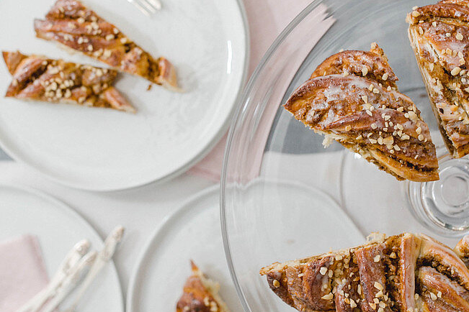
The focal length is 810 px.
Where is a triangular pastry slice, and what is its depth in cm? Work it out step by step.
Position in the image: (367, 113)
Edges: (315, 70), (438, 175)
Size in pixels = √((438 - 315)² + (175 - 70)²) = 162 px
Physical size ≈ 10.0 cm
Depth = focal length × physical size / size in pixels = 810 × 10.0 / 162 = 50.0 cm
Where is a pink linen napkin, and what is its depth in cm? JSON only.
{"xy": [262, 31], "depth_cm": 65.4}
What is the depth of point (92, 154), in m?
0.658
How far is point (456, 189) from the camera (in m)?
0.588
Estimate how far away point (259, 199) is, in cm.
58.8
